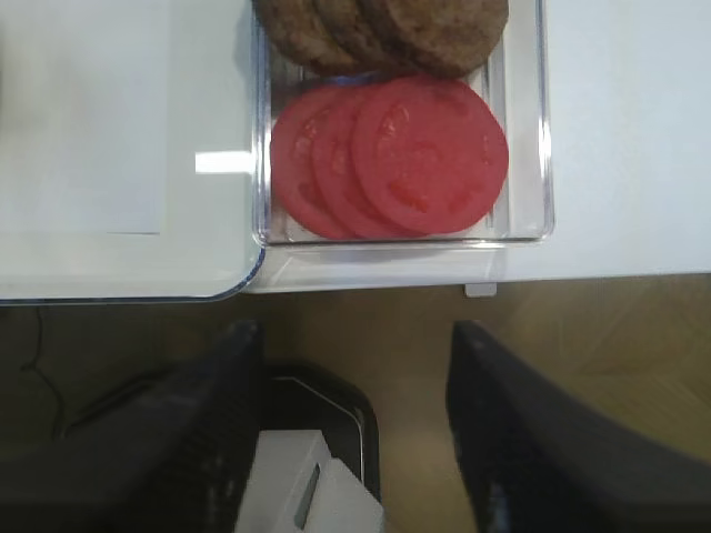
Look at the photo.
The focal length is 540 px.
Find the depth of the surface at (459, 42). 25.9 cm.
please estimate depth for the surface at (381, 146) 25.8 cm.
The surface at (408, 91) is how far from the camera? 26.5 cm.
